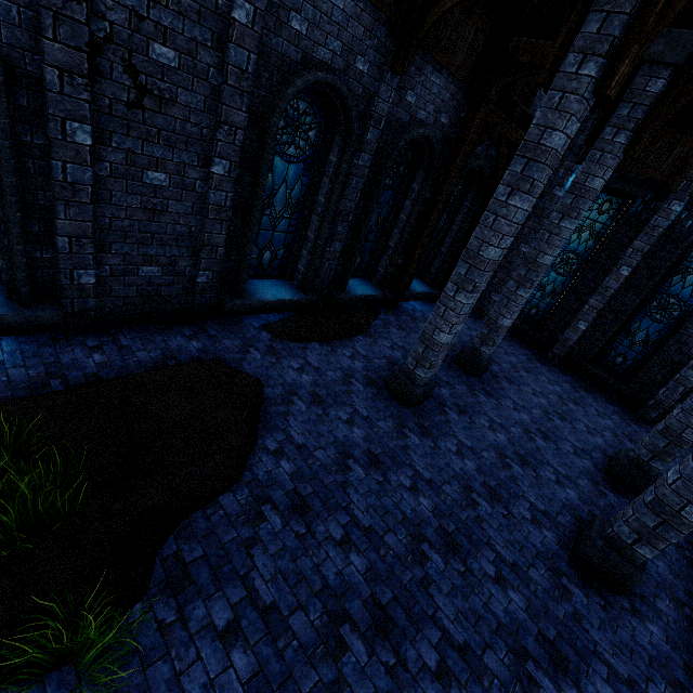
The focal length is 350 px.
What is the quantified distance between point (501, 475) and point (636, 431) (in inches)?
253

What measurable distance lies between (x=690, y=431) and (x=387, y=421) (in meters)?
5.63

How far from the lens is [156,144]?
489 centimetres

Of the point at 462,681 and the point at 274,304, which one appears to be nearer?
the point at 462,681

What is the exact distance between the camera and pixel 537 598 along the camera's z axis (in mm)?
4449

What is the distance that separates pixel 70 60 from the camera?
3875mm

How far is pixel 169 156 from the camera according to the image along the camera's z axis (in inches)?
200

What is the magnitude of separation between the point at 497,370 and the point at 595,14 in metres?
7.58

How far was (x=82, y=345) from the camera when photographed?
5395 millimetres

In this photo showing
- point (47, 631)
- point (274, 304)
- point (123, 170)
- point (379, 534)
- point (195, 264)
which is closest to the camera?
point (47, 631)

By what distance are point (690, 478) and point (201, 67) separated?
8.23 meters

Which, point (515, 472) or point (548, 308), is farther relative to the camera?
point (548, 308)

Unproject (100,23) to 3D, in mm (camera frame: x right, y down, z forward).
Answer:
(-2776, -3642, 3904)

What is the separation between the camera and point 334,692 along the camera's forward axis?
3035mm

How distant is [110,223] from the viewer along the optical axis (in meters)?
5.08

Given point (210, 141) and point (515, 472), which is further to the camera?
point (515, 472)

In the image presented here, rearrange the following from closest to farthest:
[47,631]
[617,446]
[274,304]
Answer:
[47,631] < [274,304] < [617,446]

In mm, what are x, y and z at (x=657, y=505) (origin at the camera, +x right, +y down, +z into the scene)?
(4036, 2057, 4492)

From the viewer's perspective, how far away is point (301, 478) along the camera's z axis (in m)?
4.75

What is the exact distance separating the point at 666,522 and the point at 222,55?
858 centimetres

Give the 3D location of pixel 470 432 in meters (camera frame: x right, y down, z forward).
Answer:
(2.50, 1.74, 6.99)

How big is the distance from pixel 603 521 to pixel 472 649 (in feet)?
10.2

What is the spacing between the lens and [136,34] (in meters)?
4.14
